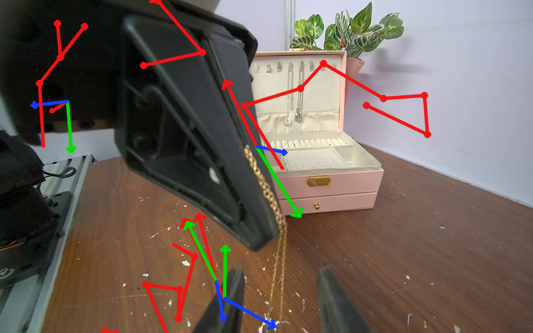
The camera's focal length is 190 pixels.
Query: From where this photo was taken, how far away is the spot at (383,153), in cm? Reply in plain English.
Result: 56.1 centimetres or so.
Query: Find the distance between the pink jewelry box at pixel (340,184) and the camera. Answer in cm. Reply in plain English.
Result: It's 31.8 centimetres away.
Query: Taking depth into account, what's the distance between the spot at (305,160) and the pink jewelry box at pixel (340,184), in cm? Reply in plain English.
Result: Roughly 8.4 centimetres.
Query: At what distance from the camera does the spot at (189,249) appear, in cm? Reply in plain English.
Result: Approximately 28.7 centimetres.
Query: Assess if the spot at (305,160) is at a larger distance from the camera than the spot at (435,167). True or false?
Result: False
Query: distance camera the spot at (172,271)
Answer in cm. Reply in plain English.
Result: I'd say 25.9 centimetres.
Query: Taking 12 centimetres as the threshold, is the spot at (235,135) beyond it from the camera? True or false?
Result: False
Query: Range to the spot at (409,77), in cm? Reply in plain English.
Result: About 46.5 centimetres from the camera.
